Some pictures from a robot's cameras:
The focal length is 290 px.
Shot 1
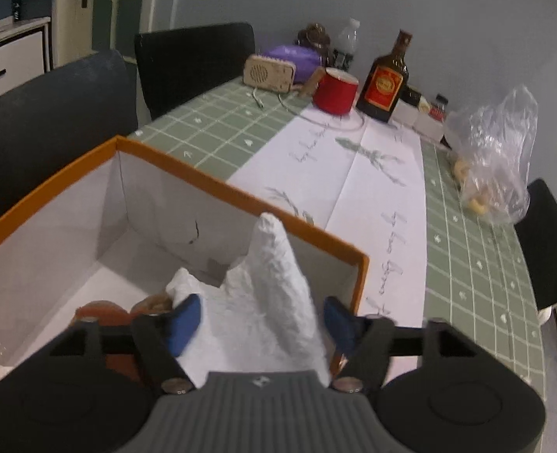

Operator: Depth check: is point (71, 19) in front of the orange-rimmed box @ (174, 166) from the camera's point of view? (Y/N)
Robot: N
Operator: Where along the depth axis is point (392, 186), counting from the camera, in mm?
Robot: 479
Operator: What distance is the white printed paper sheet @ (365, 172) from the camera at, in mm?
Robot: 480
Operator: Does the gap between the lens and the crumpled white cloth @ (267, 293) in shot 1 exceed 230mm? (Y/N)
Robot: N
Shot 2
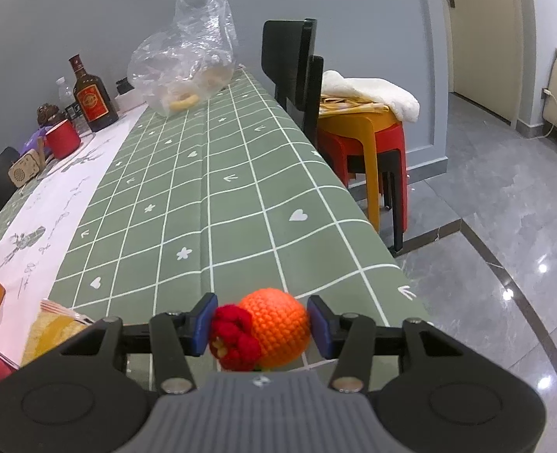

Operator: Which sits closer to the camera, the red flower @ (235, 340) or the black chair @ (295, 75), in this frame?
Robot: red flower
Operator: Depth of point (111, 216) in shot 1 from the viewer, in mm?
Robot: 237
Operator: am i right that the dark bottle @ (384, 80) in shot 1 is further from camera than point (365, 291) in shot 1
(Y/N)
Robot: Y
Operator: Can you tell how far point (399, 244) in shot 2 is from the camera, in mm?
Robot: 1046
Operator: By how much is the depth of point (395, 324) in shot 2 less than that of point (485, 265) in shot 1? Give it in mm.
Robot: 265
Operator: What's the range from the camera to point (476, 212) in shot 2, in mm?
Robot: 1109
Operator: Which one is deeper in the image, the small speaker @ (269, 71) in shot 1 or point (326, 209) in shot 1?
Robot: small speaker @ (269, 71) in shot 1
